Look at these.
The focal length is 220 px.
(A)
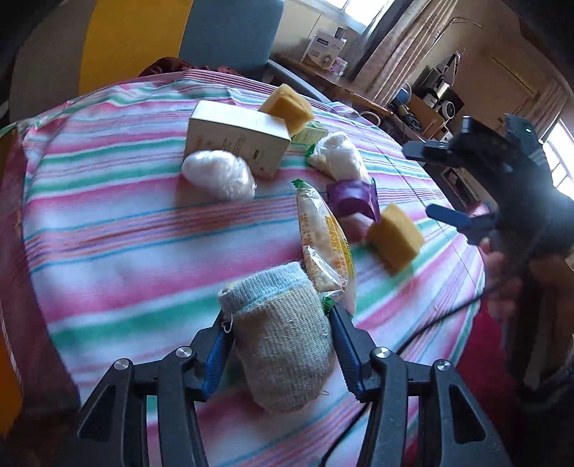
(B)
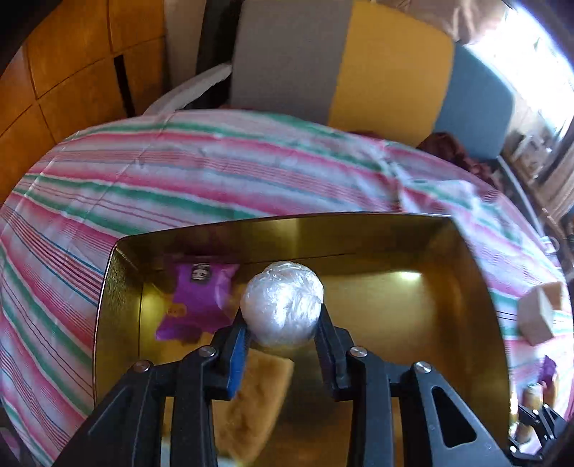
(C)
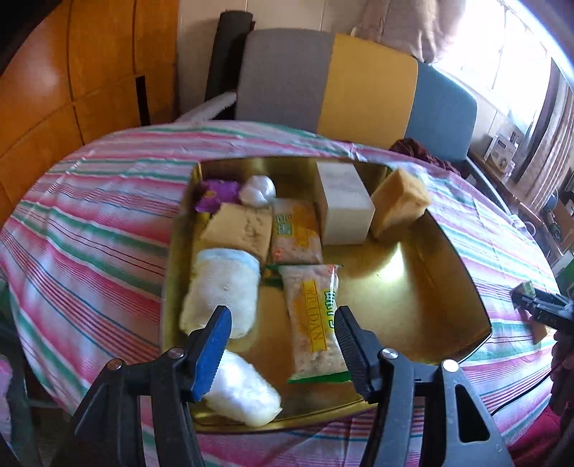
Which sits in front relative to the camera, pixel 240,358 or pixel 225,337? pixel 225,337
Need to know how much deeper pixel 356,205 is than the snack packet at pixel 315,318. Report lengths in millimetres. 50
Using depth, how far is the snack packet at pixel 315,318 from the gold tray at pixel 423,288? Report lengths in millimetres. 153
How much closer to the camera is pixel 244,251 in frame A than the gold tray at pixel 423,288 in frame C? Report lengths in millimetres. 53
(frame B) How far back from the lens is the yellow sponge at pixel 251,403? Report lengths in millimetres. 100
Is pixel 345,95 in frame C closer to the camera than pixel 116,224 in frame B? no
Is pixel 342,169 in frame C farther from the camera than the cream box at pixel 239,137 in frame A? yes
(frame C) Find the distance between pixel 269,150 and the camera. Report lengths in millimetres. 376
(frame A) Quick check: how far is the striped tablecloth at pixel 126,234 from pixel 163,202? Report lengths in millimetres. 41
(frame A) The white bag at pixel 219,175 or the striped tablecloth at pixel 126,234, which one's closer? striped tablecloth
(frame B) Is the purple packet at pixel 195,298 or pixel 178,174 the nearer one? purple packet at pixel 195,298
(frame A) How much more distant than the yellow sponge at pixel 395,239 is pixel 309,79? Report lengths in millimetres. 535
